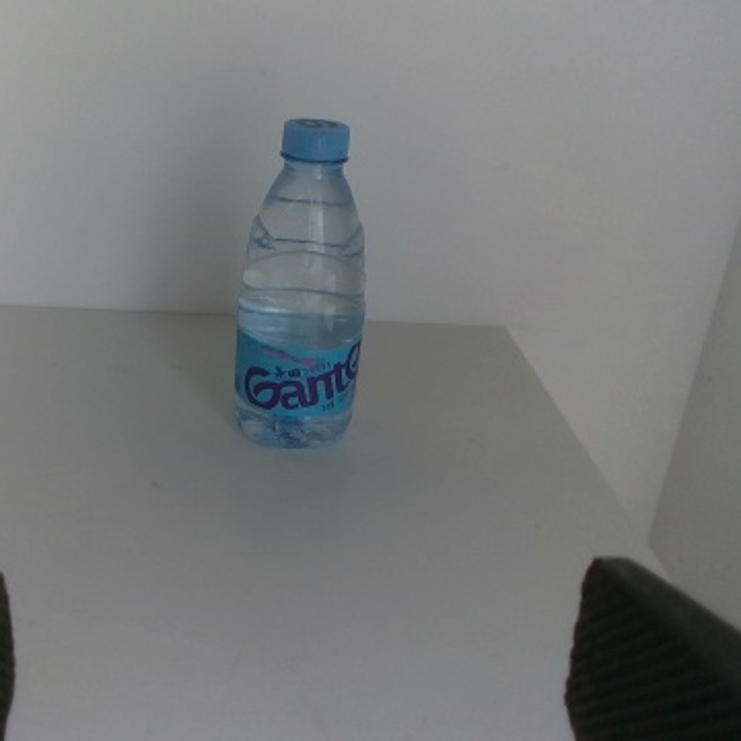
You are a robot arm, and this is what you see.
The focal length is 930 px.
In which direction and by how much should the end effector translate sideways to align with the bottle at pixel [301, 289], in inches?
Right: 0.7 inches.
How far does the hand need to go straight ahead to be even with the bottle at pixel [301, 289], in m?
0.357 metres.
